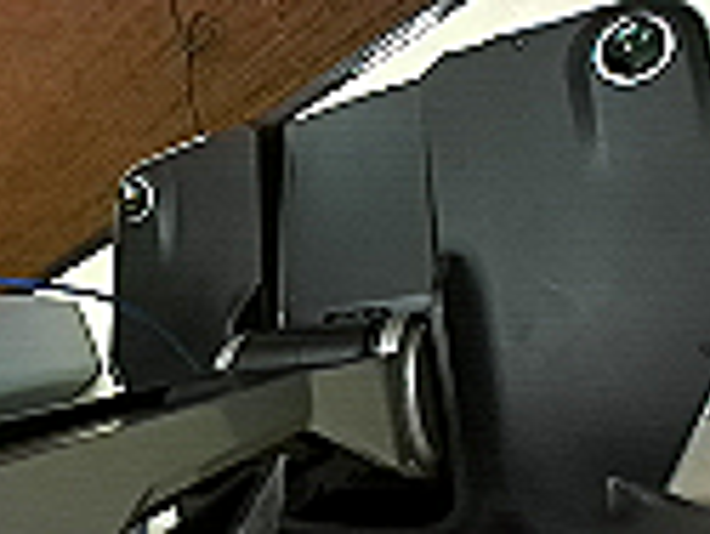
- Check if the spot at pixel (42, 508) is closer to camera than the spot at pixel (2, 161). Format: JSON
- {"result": true}
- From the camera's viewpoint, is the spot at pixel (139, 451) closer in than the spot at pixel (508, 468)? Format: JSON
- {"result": true}
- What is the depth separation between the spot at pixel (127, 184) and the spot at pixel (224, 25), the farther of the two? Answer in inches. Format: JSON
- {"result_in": 11.7}
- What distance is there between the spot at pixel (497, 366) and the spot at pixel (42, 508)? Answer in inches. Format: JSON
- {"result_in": 12.3}
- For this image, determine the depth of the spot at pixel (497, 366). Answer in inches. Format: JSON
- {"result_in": 15.6}
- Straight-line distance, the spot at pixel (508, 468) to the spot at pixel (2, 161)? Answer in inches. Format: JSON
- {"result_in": 50.1}
